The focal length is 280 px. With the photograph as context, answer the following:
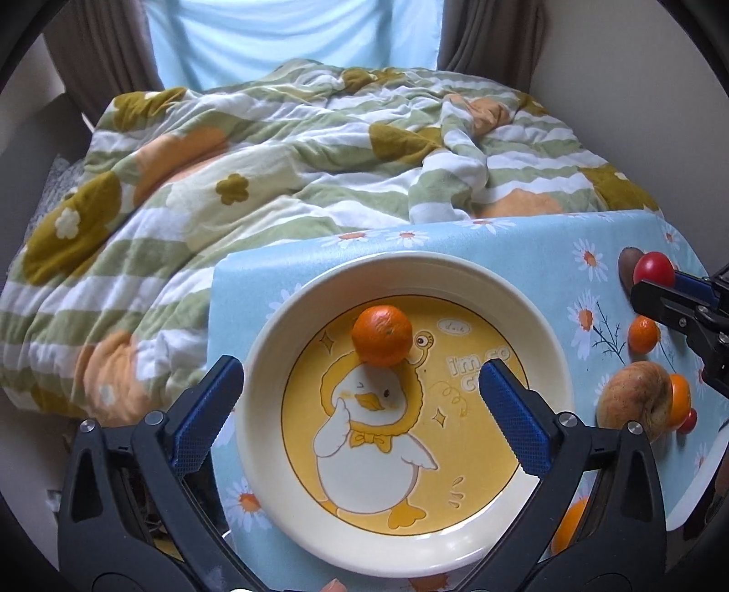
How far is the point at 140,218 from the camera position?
421 millimetres

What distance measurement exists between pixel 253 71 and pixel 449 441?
142.7 centimetres

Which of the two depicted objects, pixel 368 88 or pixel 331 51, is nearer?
pixel 368 88

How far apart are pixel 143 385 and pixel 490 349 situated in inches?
18.99

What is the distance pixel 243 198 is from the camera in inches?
19.40

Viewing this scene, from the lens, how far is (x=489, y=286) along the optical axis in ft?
0.57

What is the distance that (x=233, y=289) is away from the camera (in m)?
0.21

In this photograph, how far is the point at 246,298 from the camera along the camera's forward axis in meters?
0.20

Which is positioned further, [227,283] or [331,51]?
[331,51]

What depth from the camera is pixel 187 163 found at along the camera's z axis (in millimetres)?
519

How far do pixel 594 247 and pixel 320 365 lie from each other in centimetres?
30.5

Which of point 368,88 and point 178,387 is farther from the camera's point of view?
point 368,88

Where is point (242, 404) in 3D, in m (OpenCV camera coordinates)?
(-0.065, 0.068, 0.131)

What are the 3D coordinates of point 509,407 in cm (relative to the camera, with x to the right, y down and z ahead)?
(5.1, 4.5, 8.1)

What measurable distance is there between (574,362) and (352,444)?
182 mm

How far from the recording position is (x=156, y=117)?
0.51 meters

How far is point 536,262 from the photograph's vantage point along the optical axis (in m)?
0.22

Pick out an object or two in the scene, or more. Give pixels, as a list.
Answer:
- small red fruit [689,421]
- red tomato [654,269]
- wrinkled brown apple [636,401]
